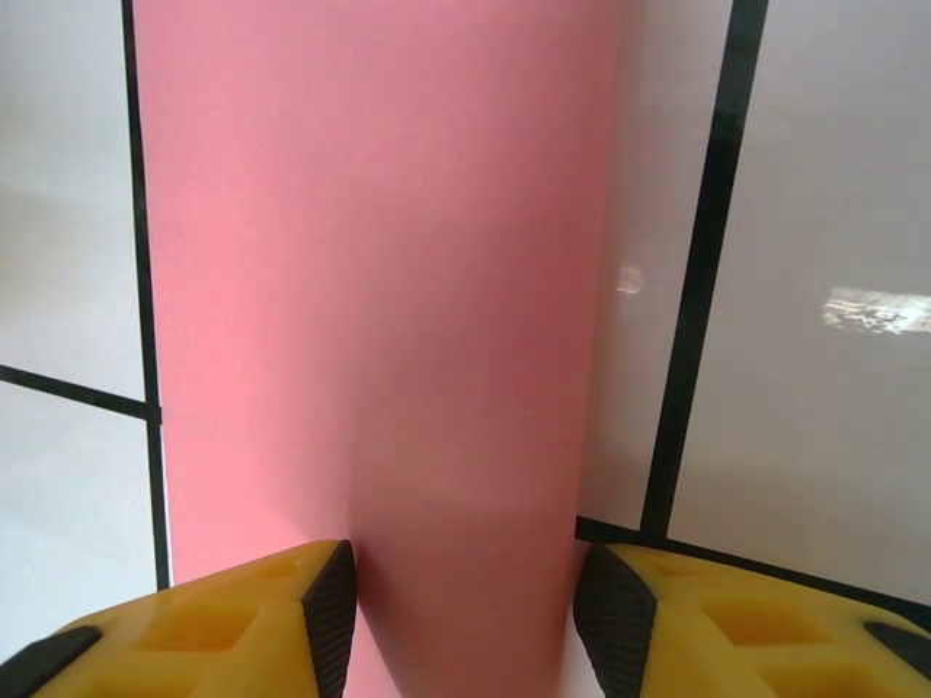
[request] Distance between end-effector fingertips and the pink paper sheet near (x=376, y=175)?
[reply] The pink paper sheet is 6.3 centimeters away.
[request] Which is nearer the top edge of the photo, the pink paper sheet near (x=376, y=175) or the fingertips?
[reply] The pink paper sheet near (x=376, y=175) is closer to the top edge than the fingertips.
